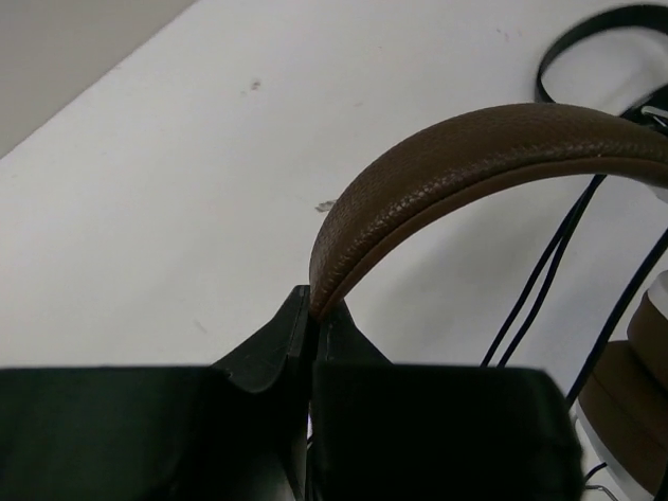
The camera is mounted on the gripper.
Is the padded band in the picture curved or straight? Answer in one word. Curved
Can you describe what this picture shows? A pair of headphones with a padded brown headband and brown ear cushions lies on a scuffed white surface with black cords nearby, and the dark jaws of a gripper are at the headband.
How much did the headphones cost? I can't tell the price of the headphones from a photo.
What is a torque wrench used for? Tightening bolts to a set torque
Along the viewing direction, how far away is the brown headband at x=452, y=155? Roughly 9.5 cm.
